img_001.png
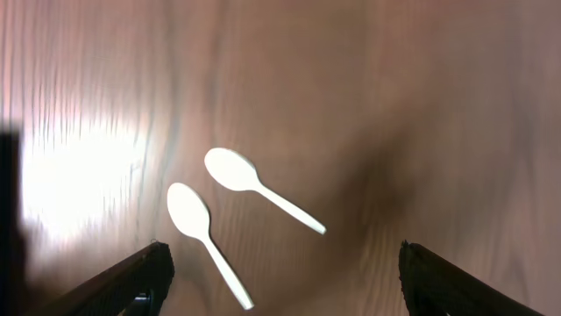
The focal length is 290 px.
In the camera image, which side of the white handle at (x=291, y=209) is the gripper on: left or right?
left
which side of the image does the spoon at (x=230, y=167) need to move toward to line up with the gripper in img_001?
right
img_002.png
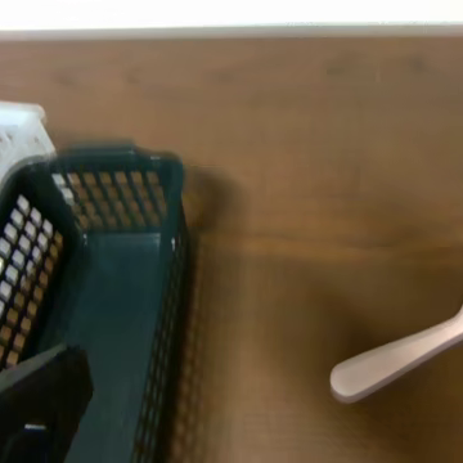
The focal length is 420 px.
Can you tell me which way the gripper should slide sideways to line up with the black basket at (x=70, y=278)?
left
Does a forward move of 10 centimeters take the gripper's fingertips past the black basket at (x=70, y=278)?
no
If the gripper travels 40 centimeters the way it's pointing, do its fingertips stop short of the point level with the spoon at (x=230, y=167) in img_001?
no
